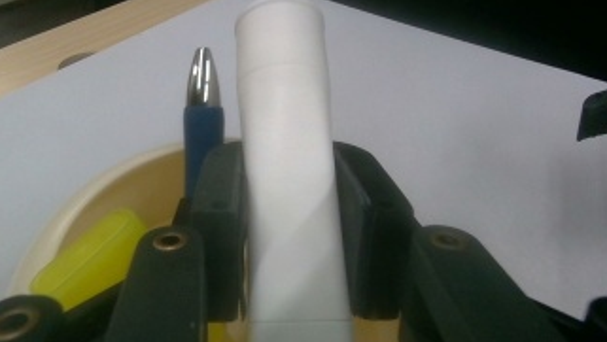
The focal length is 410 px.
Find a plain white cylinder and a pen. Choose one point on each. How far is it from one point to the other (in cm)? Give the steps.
Plain white cylinder: pixel (288, 233), depth ≈ 8.5 cm
Pen: pixel (203, 110), depth ≈ 9.2 cm
Difference in the image plane ≈ 3.2 cm
Depth difference = 9.2 − 8.5 = 0.7 cm
Distance = √(difference in the image plane² + depth difference²) = √(3.2² + 0.7²) = 3.3 cm
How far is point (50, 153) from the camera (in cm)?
25.3
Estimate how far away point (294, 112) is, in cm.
8.9
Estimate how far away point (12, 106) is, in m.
0.285
